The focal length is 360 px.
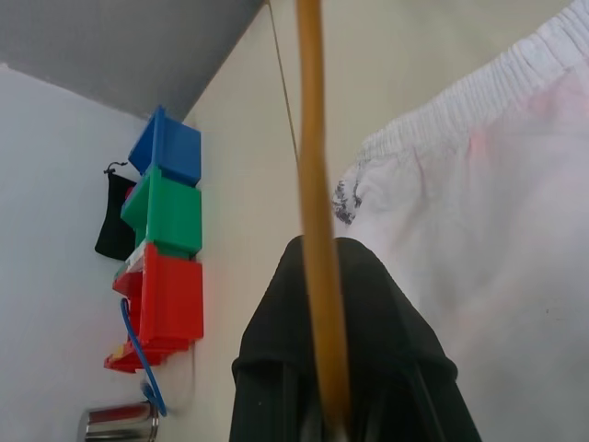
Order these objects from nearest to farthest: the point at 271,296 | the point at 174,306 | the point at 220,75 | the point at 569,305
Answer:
the point at 271,296 < the point at 569,305 < the point at 174,306 < the point at 220,75

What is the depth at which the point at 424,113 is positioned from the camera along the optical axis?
23.0cm

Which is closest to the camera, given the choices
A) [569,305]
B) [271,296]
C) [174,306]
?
[271,296]

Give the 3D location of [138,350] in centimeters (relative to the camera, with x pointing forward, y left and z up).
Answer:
(38.9, 16.7, -13.7)

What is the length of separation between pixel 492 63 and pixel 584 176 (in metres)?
0.095

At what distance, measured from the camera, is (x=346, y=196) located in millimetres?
254

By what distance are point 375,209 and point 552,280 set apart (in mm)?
101

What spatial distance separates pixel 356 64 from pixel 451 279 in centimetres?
21.8

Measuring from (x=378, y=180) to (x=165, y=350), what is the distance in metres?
0.336

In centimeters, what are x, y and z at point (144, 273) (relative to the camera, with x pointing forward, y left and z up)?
(43.0, 17.7, -5.9)

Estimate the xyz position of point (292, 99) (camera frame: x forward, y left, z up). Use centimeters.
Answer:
(39.6, 0.2, 13.5)

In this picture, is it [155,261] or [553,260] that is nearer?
[553,260]

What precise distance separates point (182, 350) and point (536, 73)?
43.9cm

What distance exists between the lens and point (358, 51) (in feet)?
1.050

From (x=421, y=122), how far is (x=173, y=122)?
0.454 m

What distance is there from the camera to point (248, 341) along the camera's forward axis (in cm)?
6.3

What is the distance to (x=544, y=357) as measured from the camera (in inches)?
5.71

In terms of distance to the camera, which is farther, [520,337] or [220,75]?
[220,75]

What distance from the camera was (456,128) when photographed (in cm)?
20.9

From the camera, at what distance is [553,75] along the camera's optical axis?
0.588 feet

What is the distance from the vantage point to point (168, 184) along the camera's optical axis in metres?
0.513

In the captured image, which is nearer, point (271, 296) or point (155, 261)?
point (271, 296)

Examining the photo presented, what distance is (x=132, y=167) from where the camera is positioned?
681 millimetres
